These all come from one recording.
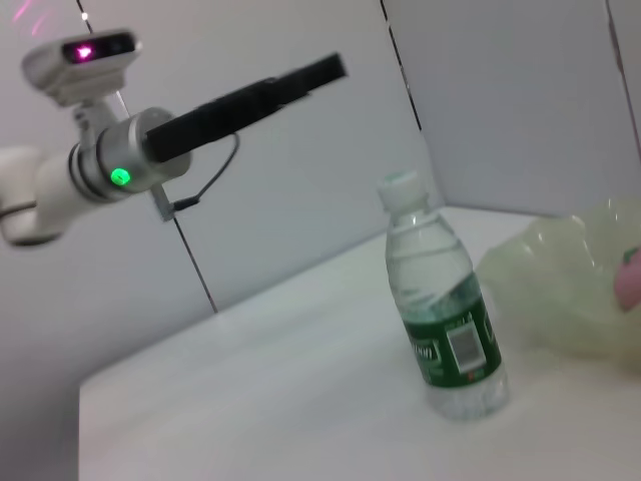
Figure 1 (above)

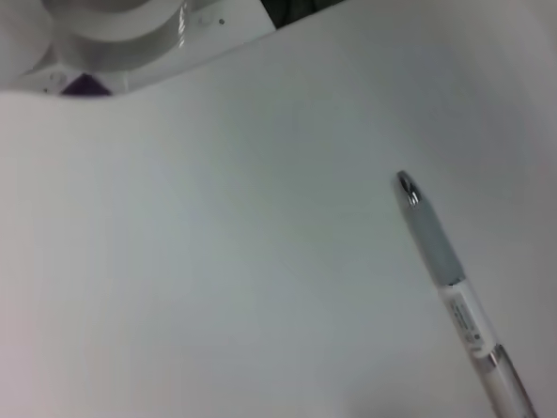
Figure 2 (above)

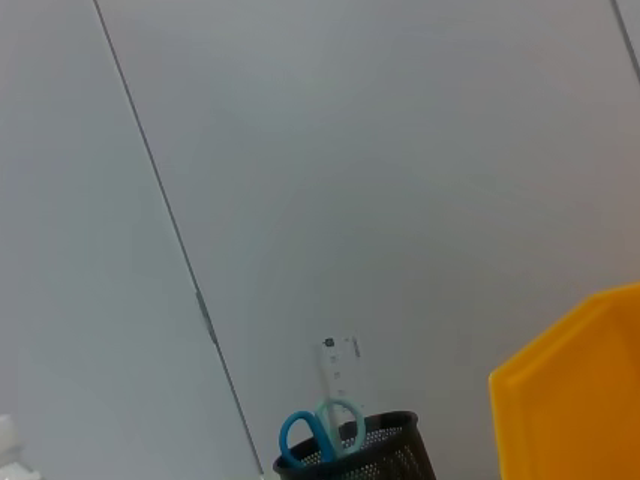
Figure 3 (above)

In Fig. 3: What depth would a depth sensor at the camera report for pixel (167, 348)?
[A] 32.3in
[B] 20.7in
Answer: [A]
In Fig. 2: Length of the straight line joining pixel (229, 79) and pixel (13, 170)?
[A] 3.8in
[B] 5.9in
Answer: [A]
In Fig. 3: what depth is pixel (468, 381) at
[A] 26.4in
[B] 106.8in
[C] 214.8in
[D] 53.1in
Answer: [A]
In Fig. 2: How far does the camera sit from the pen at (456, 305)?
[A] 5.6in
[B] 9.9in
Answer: [B]
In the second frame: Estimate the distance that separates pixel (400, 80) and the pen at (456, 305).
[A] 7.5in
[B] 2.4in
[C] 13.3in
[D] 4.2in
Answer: [D]
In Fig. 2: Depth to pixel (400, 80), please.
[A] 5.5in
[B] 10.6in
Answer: [B]
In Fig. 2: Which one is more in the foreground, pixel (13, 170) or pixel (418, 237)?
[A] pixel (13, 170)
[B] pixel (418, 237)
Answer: [A]
